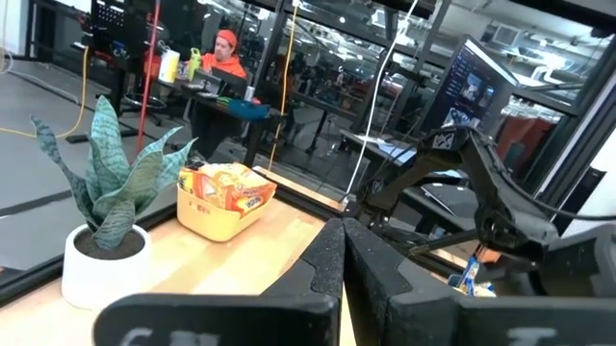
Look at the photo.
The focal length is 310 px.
Please report the distance between the lens and the spot at (x=368, y=68). In mm, please.
Answer:
roughly 3567 mm
Say how far the spot at (x=212, y=36) is from the spot at (x=368, y=68). In mm, please.
Answer:
roughly 1722 mm
whether the spot at (x=192, y=233) is farther from the viewer than the spot at (x=449, y=118)
Answer:
no
Is the spot at (x=478, y=162) or is the spot at (x=365, y=25) the farther one from the camera?
Answer:
the spot at (x=365, y=25)
